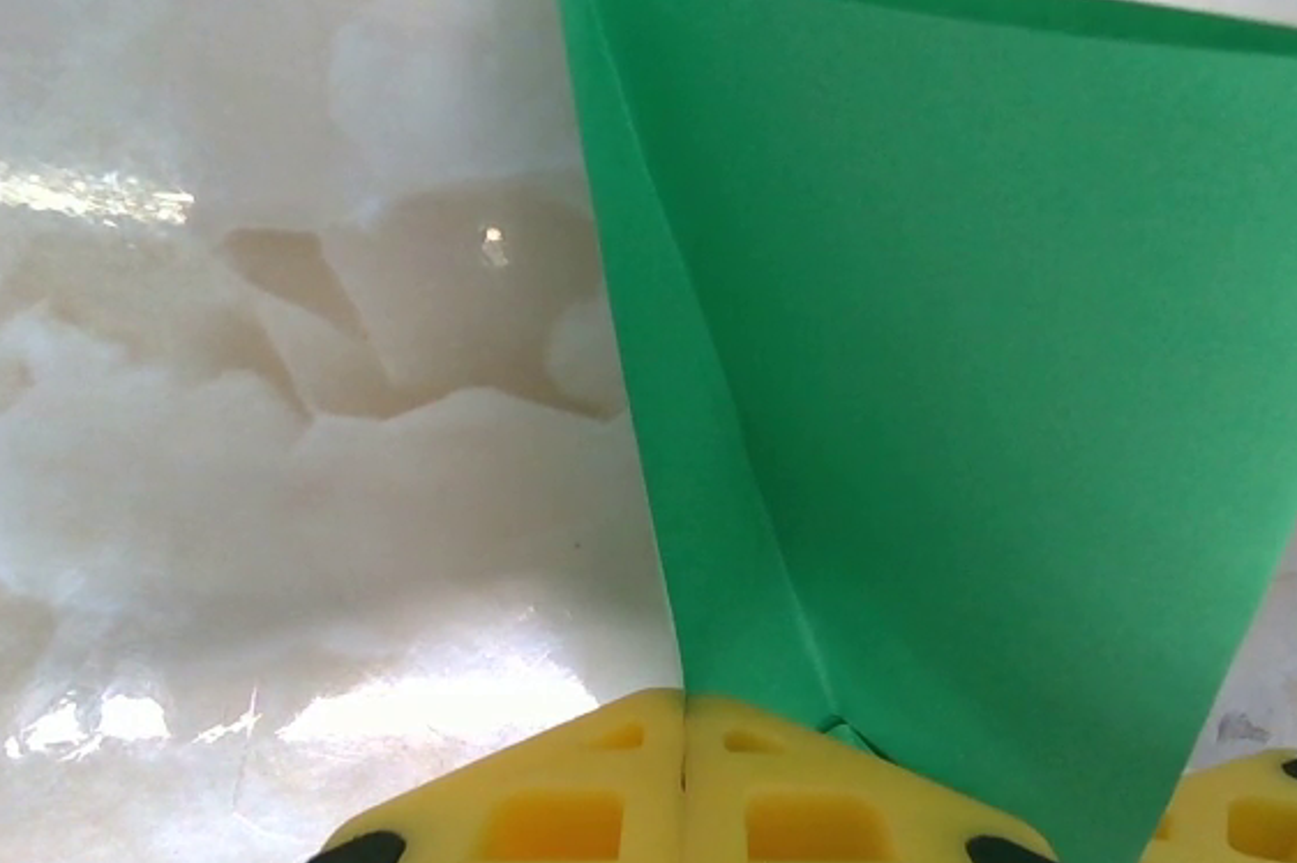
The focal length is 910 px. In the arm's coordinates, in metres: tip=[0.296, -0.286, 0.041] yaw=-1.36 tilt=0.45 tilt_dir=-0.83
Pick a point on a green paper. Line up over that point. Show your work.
Green paper: pixel (1005, 282)
Where the gripper would land: (605, 623)
Gap right in the picture ≈ 0.019 m
Gap up in the picture ≈ 0.048 m
Picture right, in the arm's axes = (cos(yaw), sin(yaw)) = (cos(-1.36), sin(-1.36)) = (0.209, -0.978)
Picture up, in the arm's axes = (-sin(yaw), cos(yaw)) = (0.978, 0.209)
Move = gap right × picture right + gap up × picture up = 0.019 × (0.209, -0.978) + 0.048 × (0.978, 0.209) = (0.051, -0.009) m
Goal = tip + move = (0.296, -0.286) + (0.051, -0.009) = (0.347, -0.295) m
Length of the move = √(0.051² + (-0.009)²) = 0.052 m
Lined up before the move (within 0.02 m)? 0.052 ≥ 0.02, so no
